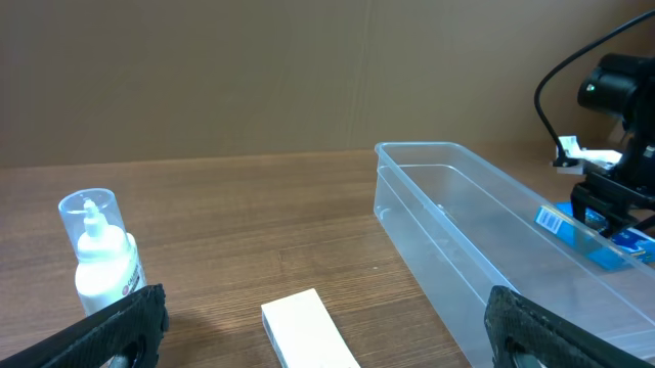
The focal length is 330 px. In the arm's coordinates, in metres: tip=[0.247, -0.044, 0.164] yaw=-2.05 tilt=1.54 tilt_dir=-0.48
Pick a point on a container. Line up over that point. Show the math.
Container: at (455, 211)
Where the gripper would land: below the image
Error right in the image ≈ 0.195 m
Error up in the image ≈ 0.336 m
Image right, in the arm's axes = (cos(yaw), sin(yaw)) = (cos(-2.05), sin(-2.05)) = (-0.461, -0.887)
Image up, in the arm's axes = (-sin(yaw), cos(yaw)) = (0.887, -0.461)
Move = error right * image right + error up * image up = 0.195 * (-0.461, -0.887) + 0.336 * (0.887, -0.461) = (0.208, -0.328) m
Goal = tip + move = (0.247, -0.044) + (0.208, -0.328) = (0.455, -0.372) m
Distance to move = sqrt(0.208^2 + (-0.328)^2) = 0.388 m
Lined up before moving (within 0.02 m)? 0.388 >= 0.02, so no
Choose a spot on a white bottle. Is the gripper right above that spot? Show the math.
White bottle: at (110, 276)
Where the gripper would land: below the image
Error right in the image ≈ -0.132 m
Error up in the image ≈ 0.088 m
Image right, in the arm's axes = (cos(yaw), sin(yaw)) = (cos(-2.05), sin(-2.05)) = (-0.461, -0.887)
Image up, in the arm's axes = (-sin(yaw), cos(yaw)) = (0.887, -0.461)
Move = error right * image right + error up * image up = -0.132 * (-0.461, -0.887) + 0.088 * (0.887, -0.461) = (0.139, 0.077) m
Goal = tip + move = (0.247, -0.044) + (0.139, 0.077) = (0.386, 0.033) m
Distance to move = sqrt(0.139^2 + 0.077^2) = 0.159 m
Lined up (within 0.02 m)? 0.159 >= 0.02, so no
